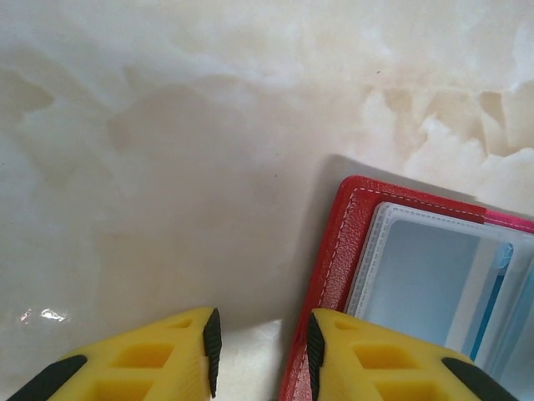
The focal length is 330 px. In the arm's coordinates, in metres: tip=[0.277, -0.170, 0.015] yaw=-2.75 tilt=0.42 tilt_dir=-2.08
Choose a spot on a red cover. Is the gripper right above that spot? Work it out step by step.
Red cover: pixel (360, 194)
Where the gripper would land: (259, 315)
Error right in the picture ≈ 0.028 m
Error up in the picture ≈ 0.036 m
Picture right, in the arm's axes = (cos(yaw), sin(yaw)) = (cos(-2.75), sin(-2.75)) = (-0.924, -0.382)
Picture up, in the arm's axes = (-sin(yaw), cos(yaw)) = (0.382, -0.924)
Move = error right × picture right + error up × picture up = 0.028 × (-0.924, -0.382) + 0.036 × (0.382, -0.924) = (-0.012, -0.044) m
New position = tip + move = (0.277, -0.170) + (-0.012, -0.044) = (0.265, -0.214) m
Length of the move = √((-0.012)² + (-0.044)²) = 0.046 m
Lined up (within 0.02 m)? 0.046 ≥ 0.02, so no
